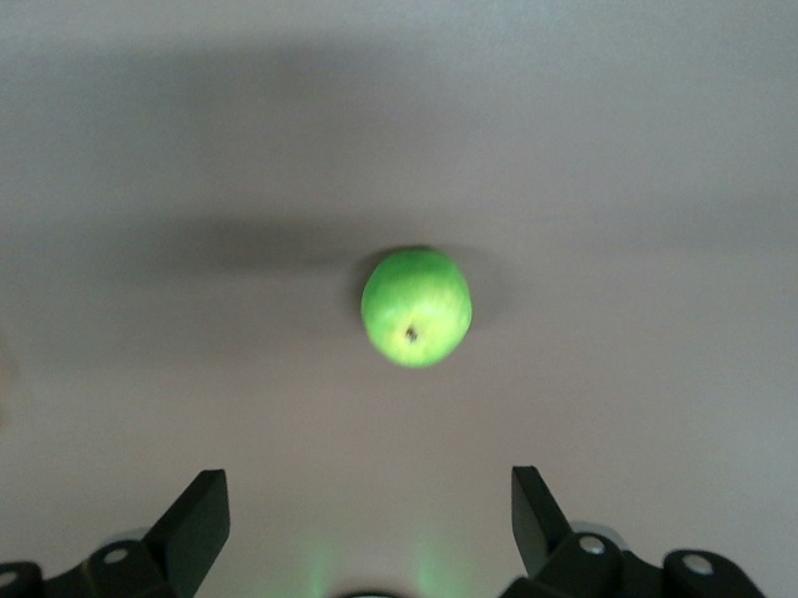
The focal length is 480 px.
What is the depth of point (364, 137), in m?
0.323
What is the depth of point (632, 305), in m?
0.395
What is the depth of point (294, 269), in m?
0.372
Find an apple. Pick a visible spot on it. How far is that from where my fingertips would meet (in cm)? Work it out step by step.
Where the fingertips would meet: pixel (370, 476), depth ~ 16.4 cm
Apple: pixel (417, 298), depth ~ 32.1 cm
Forward = object depth - fingertip depth = 32.1 - 16.4 = 15.7 cm
Right of the fingertips ~ 2.1 cm
Down from the fingertips ~ -6.1 cm
Distance = sqrt(forward**2 + right**2 + down**2) = sqrt(15.7**2 + 2.1**2 + (-6.1)**2) = 17.0 cm
